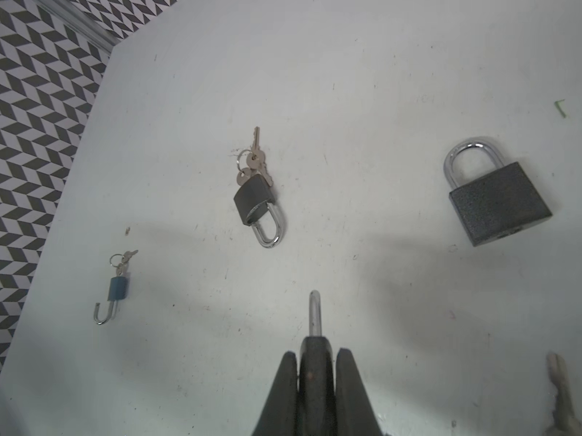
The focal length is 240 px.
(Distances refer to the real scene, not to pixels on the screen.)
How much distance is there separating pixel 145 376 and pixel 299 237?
0.665ft

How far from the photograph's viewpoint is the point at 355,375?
0.07 m

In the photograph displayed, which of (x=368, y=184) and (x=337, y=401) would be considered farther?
(x=368, y=184)

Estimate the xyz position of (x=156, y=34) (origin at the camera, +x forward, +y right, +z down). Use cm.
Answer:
(49.9, -25.1, -32.5)

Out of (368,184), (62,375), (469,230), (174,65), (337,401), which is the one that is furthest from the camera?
(174,65)

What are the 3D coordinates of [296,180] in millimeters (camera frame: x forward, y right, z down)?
(197, 6, -28)

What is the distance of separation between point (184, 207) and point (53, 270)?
34.4 centimetres

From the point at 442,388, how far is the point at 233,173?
222 mm

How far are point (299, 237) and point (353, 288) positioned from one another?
0.175 feet

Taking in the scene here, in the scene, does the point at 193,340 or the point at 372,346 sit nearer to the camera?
the point at 372,346

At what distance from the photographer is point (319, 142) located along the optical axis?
0.19 metres

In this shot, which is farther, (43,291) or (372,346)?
(43,291)

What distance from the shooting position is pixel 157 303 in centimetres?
25.6

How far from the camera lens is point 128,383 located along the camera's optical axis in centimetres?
24.7

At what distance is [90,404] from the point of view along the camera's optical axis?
0.894 ft

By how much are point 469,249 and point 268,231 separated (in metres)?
0.14

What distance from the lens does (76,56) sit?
622 millimetres

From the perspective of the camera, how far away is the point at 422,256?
12.9 centimetres

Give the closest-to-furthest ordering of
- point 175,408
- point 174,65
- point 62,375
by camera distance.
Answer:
point 175,408, point 62,375, point 174,65

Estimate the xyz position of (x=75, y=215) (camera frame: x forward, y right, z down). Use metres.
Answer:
(0.461, -0.376, -0.002)

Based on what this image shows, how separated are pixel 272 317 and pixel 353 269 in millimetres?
68

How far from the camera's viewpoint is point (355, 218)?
15.8 centimetres

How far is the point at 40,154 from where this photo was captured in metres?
0.58
